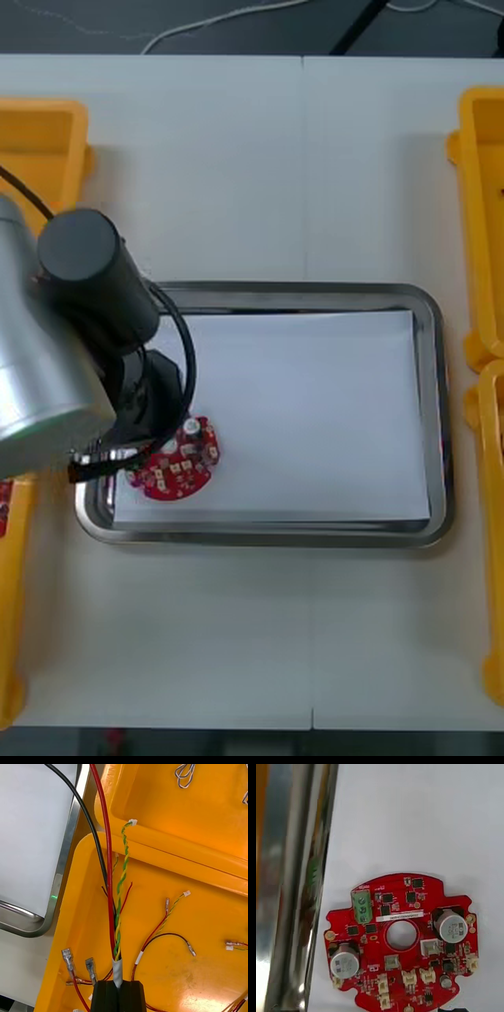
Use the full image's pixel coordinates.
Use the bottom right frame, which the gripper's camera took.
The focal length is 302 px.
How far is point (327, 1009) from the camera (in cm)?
20.0
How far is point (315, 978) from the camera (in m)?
0.192
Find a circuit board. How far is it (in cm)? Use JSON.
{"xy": [400, 946], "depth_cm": 18.5}
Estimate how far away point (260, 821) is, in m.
0.163
